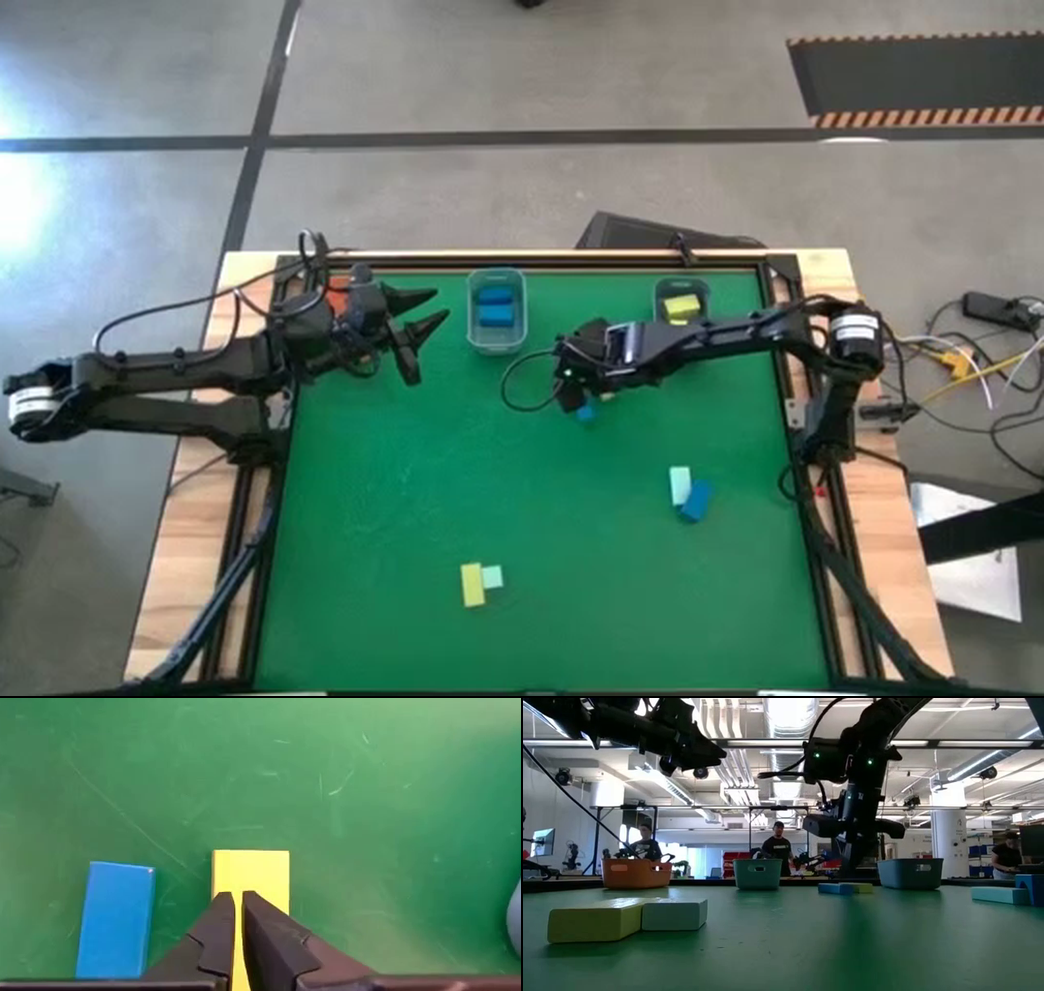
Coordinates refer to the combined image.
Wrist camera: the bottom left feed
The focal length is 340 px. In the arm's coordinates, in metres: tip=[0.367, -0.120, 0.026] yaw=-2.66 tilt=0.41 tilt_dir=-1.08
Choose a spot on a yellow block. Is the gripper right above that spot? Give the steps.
Yellow block: at (252, 871)
Where the gripper would land: (236, 898)
Gap right in the image ≈ 0.005 m
Gap up in the image ≈ 0.012 m
Image right, in the arm's axes = (cos(yaw), sin(yaw)) = (cos(-2.66), sin(-2.66)) = (-0.886, -0.463)
Image up, in the arm's axes = (-sin(yaw), cos(yaw)) = (0.463, -0.886)
Move = gap right × image right + gap up × image up = 0.005 × (-0.886, -0.463) + 0.012 × (0.463, -0.886) = (0.001, -0.013) m
Goal = tip + move = (0.367, -0.120) + (0.001, -0.013) = (0.368, -0.133) m
Distance to move = √(0.001² + (-0.013)²) = 0.013 m
Lined up (within 0.02 m)? 0.013 < 0.02, so yes
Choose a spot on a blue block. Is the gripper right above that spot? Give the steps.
Blue block: at (115, 920)
Where the gripper would land: (236, 898)
Gap right in the image ≈ -0.046 m
Gap up in the image ≈ -0.006 m
Image right, in the arm's axes = (cos(yaw), sin(yaw)) = (cos(-2.66), sin(-2.66)) = (-0.886, -0.463)
Image up, in the arm's axes = (-sin(yaw), cos(yaw)) = (0.463, -0.886)
Move = gap right × image right + gap up × image up = -0.046 × (-0.886, -0.463) + (-0.006) × (0.463, -0.886) = (0.038, 0.027) m
Goal = tip + move = (0.367, -0.120) + (0.038, 0.027) = (0.405, -0.093) m
Distance to move = √(0.038² + 0.027²) = 0.047 m
Lined up (within 0.02 m)? 0.047 ≥ 0.02, so no
